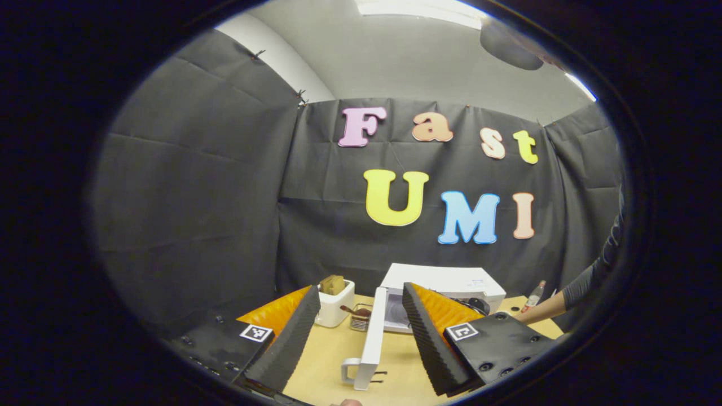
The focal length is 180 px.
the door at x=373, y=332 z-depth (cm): 29.6
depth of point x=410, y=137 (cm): 102.2
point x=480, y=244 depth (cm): 84.2
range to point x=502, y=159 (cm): 87.7
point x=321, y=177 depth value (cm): 104.7
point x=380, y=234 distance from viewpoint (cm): 93.4
